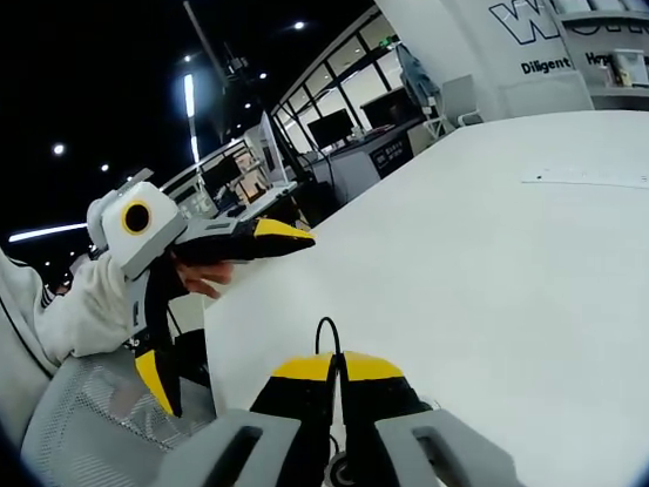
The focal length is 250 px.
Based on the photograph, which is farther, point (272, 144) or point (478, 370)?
point (272, 144)

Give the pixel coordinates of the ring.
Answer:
(328, 330)

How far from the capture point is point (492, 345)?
158 millimetres

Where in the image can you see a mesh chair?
(86,428)

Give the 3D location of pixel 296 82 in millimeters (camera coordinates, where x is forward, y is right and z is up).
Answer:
(3894, -541, 2967)

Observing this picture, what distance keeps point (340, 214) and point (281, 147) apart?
1.138 feet

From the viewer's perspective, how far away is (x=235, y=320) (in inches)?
16.78

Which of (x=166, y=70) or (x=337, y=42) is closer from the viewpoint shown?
(x=166, y=70)

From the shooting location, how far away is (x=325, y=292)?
0.366m

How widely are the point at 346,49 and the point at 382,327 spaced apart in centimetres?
415.9

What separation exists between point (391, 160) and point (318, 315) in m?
2.068

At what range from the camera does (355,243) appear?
0.460m

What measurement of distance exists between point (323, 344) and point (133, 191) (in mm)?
251

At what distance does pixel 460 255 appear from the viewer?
276mm

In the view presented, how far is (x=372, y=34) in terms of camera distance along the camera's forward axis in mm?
2578

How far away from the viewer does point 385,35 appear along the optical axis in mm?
2476

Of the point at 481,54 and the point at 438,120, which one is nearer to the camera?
the point at 481,54

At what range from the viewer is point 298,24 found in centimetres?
256.4

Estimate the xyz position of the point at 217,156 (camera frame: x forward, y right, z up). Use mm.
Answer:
(4370, -2114, 1693)
